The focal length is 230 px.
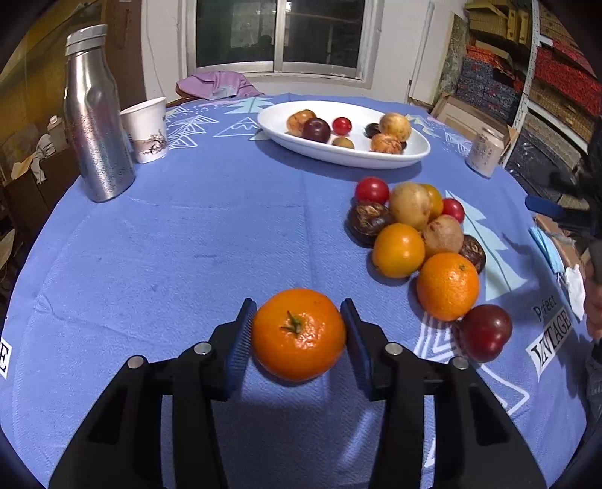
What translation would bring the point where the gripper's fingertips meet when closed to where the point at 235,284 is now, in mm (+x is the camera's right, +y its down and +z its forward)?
(-41, -11, 20)

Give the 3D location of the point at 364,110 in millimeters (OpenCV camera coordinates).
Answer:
(128, -264, 376)

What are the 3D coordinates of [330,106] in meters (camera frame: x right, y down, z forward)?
(0.064, -0.270, 0.380)

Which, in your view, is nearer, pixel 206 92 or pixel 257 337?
pixel 257 337

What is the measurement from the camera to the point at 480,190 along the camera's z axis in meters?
0.287

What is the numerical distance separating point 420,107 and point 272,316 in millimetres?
1792

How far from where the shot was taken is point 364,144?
1.021ft

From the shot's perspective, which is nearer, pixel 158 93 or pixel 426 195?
pixel 426 195

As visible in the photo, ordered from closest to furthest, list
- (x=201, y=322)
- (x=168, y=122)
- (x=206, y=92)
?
(x=201, y=322) < (x=168, y=122) < (x=206, y=92)

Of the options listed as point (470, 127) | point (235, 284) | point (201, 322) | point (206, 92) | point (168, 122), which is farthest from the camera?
point (470, 127)

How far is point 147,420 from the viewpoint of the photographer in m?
0.045

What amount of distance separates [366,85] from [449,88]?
66.8 centimetres

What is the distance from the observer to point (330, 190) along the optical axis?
9.04 inches

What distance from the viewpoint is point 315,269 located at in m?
0.163

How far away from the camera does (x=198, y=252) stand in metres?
0.166

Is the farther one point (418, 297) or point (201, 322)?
point (418, 297)

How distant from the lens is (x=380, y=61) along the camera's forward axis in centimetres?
103.5

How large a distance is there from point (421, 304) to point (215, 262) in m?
0.149

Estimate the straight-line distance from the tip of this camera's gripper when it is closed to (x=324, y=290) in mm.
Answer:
29

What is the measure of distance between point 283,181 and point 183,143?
0.201 metres

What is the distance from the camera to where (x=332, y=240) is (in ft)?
0.602

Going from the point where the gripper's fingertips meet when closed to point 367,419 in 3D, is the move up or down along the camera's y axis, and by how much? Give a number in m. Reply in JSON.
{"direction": "down", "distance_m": 0.058}

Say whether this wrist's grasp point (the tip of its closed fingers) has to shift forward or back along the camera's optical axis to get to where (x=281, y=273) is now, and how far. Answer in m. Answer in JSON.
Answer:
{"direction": "forward", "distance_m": 0.029}

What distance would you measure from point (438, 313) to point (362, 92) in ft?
5.011

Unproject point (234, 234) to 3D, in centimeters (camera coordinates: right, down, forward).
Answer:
(-5.0, -1.1, 18.0)

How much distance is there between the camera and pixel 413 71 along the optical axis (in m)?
1.063

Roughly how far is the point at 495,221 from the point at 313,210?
26.1 centimetres
